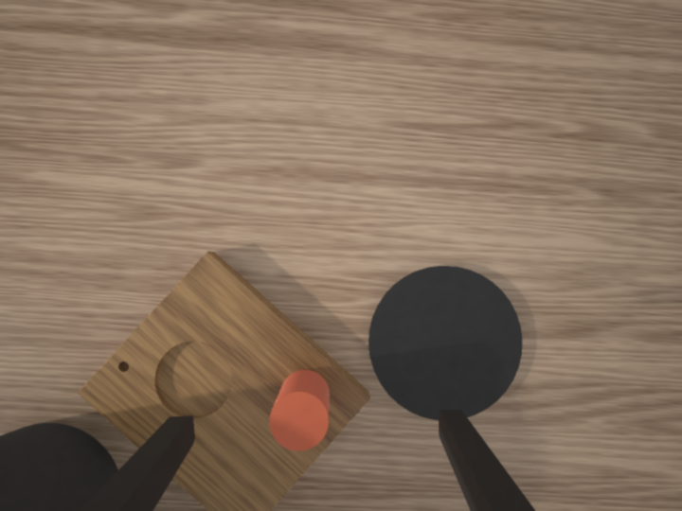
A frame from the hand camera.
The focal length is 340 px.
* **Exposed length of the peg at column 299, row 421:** 3.1 cm
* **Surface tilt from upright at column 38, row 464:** 6°
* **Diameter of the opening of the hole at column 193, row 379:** 4.1 cm
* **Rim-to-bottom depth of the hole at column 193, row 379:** 0.4 cm
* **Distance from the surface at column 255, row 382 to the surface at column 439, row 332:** 10.3 cm
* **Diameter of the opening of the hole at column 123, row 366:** 0.5 cm
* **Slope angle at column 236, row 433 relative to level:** 0°
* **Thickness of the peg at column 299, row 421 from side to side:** 2.6 cm
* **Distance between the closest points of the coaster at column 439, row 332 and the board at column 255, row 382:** 0.8 cm
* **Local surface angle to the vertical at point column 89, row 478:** 7°
